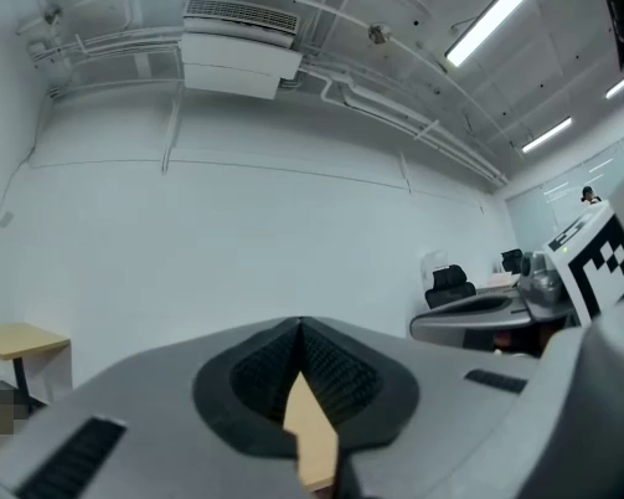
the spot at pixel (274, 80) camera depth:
1067 millimeters.
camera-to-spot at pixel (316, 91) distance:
1529 millimeters.
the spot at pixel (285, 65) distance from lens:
957 millimeters.
